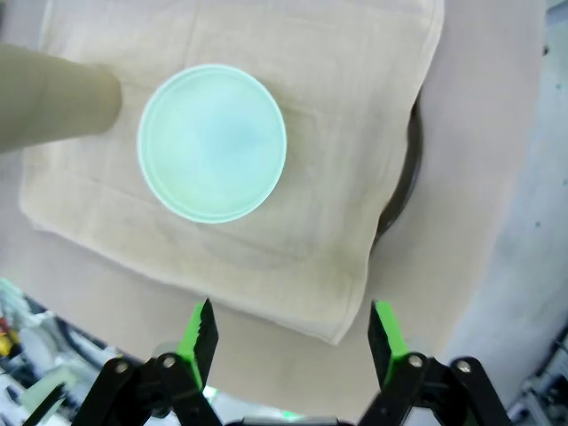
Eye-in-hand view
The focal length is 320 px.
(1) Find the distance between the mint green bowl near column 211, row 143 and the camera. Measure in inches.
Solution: 10
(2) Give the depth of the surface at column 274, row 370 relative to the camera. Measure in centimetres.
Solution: 34
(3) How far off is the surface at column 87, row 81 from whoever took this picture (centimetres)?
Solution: 21
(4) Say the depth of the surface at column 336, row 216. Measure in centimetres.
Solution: 27
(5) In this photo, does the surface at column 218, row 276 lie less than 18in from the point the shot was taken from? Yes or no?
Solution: Yes.
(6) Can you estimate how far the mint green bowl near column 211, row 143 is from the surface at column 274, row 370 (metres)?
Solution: 0.25
